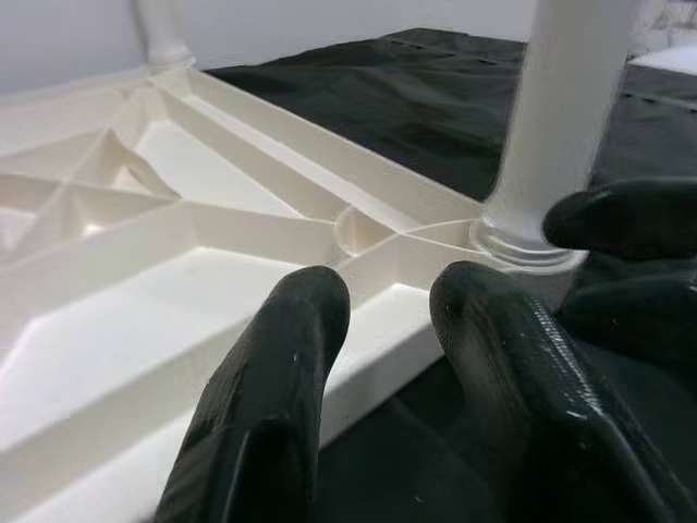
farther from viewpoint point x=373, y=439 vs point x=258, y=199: point x=258, y=199
